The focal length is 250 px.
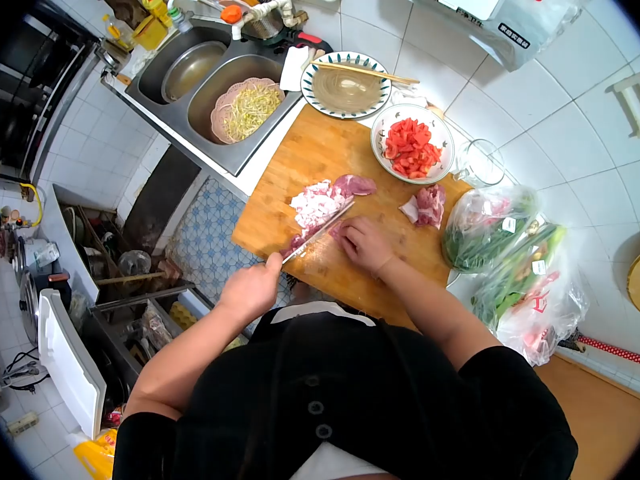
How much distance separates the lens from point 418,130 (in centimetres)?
46.3

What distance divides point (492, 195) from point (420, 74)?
12.45 inches

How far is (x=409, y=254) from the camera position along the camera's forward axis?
49.9cm

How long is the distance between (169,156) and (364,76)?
130.7cm

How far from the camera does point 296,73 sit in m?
0.516

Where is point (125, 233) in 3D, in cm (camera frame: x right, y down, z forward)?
(-133.0, -4.2, 129.9)

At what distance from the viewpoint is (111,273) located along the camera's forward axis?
2.935 ft

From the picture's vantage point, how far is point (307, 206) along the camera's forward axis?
49.1 centimetres

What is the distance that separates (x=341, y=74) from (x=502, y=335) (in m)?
0.698

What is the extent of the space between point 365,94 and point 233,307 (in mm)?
507

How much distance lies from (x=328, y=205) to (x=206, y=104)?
0.511 metres

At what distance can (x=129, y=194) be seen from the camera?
130.0cm

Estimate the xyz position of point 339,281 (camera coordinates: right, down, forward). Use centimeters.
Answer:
(4.1, 8.6, 50.9)

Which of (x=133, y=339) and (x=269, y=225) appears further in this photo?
(x=133, y=339)

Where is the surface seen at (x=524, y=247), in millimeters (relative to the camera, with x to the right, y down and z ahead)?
(505, 18, 455)

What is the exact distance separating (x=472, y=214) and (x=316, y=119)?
40.2cm

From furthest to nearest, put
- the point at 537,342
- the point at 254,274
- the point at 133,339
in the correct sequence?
1. the point at 133,339
2. the point at 537,342
3. the point at 254,274

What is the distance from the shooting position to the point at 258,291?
34.7 centimetres

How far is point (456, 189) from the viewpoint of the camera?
1.600ft

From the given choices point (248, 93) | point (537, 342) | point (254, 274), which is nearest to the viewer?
point (254, 274)

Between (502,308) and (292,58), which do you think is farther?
(292,58)

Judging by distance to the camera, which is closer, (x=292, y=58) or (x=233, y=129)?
(x=292, y=58)

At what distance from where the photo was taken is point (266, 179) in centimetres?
52.1
